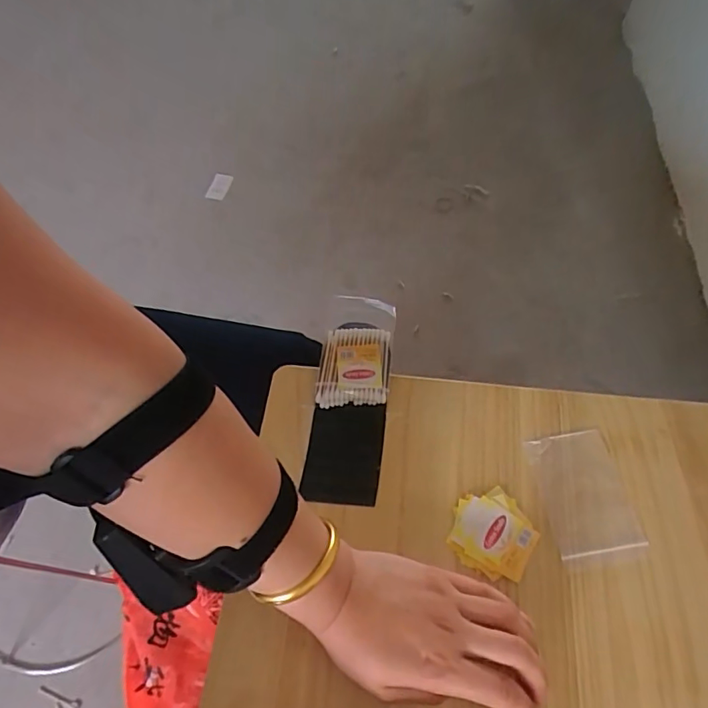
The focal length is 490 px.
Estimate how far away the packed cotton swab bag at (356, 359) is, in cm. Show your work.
Endpoints: (361, 296), (350, 404)
Real size ≈ 10.1 cm
Size in pixels = √((361 − 350)² + (404 − 296)²) = 109 px
Distance = focal length × real size ÷ size in pixels = 490 × 10.1 ÷ 109 = 45.4 cm
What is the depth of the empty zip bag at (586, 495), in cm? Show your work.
Endpoints: (565, 433), (605, 555)
Real size ≈ 10.2 cm
Size in pixels = √((605 − 565)² + (555 − 433)²) = 128 px
Distance = focal length × real size ÷ size in pixels = 490 × 10.2 ÷ 128 = 39.0 cm
